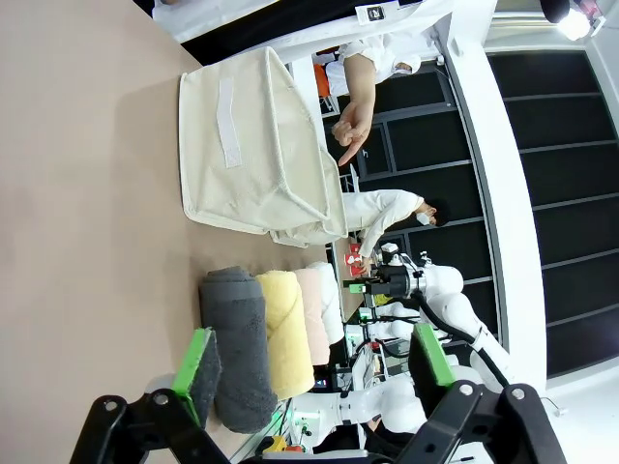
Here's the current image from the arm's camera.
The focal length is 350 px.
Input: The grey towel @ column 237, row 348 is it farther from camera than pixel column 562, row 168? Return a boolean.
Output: false
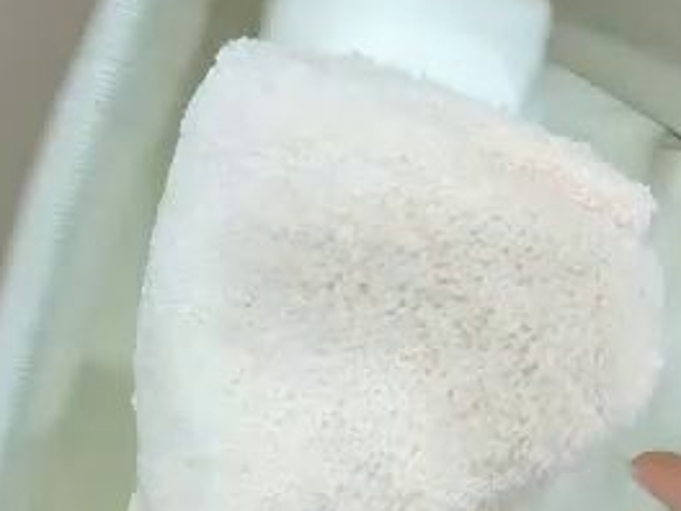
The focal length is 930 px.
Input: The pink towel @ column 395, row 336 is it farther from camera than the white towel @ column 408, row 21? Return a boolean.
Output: false
